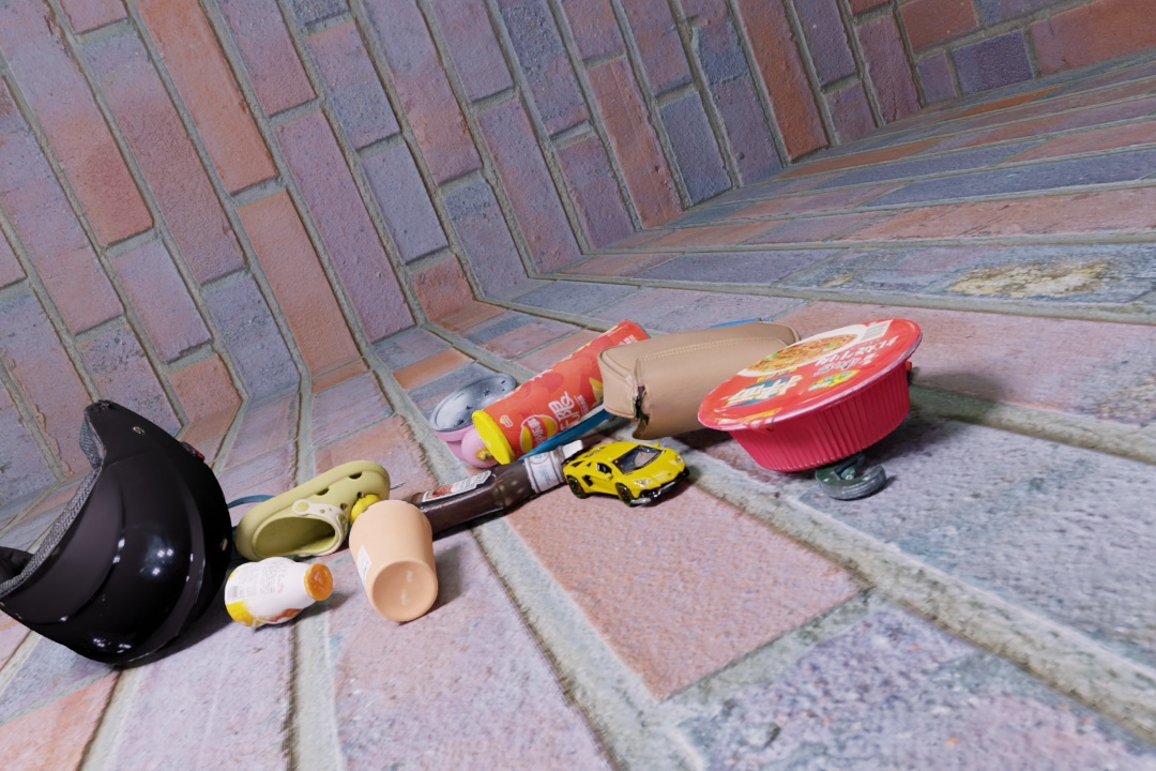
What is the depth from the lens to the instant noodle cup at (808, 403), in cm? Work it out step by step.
Edge pixels: (703, 425), (921, 330)
Physical size parallel to the image plane ~ 19.7 cm
Size in the image = sqrt((921 - 703)**2 + (425 - 330)**2) = 238 px
Focal length ~ 980 px
Depth = focal length * physical size / size in the image = 980 * 19.7 / 238 = 81.1 cm
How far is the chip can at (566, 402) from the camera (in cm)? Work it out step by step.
Edge pixels: (462, 449), (648, 335)
Physical size parallel to the image plane ~ 24.4 cm
Size in the image = sqrt((648 - 462)**2 + (449 - 335)**2) = 218 px
Depth = focal length * physical size / size in the image = 980 * 24.4 / 218 = 109.7 cm
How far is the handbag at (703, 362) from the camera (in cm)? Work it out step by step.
Edge pixels: (602, 378), (799, 339)
Physical size parallel to the image plane ~ 20.0 cm
Size in the image = sqrt((799 - 602)**2 + (378 - 339)**2) = 201 px
Depth = focal length * physical size / size in the image = 980 * 20.0 / 201 = 97.5 cm
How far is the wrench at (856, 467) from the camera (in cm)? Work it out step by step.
Edge pixels: (910, 372), (817, 483)
Physical size parallel to the image plane ~ 12.4 cm
Size in the image = sqrt((910 - 817)**2 + (483 - 372)**2) = 145 px
Depth = focal length * physical size / size in the image = 980 * 12.4 / 145 = 83.8 cm
